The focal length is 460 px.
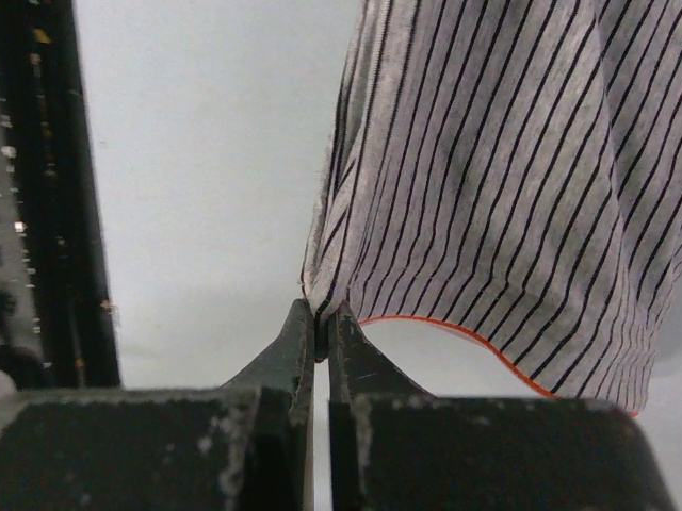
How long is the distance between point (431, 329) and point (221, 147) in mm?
116

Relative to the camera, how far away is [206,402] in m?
0.03

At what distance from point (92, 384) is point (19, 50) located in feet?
0.51

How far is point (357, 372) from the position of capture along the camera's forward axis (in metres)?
0.09

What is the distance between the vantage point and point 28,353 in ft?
0.70

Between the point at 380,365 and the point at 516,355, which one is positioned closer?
the point at 380,365

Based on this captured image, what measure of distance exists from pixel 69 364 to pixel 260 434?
0.744 feet

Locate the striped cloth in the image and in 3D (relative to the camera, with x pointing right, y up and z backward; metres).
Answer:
[508, 181], at (0.061, 0.027, -0.170)

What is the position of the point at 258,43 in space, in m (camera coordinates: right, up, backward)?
(-0.031, 0.079, -0.170)

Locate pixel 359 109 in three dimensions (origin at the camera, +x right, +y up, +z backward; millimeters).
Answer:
(6, 45, -141)

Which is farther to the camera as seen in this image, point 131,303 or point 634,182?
point 131,303

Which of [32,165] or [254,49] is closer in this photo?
[254,49]

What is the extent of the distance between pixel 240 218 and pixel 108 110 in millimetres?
68

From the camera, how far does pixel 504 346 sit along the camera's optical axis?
0.19 m

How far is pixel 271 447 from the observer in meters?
0.04

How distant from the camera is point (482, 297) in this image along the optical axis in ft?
0.61

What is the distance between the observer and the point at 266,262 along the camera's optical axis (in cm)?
19.5

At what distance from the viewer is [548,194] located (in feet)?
0.55
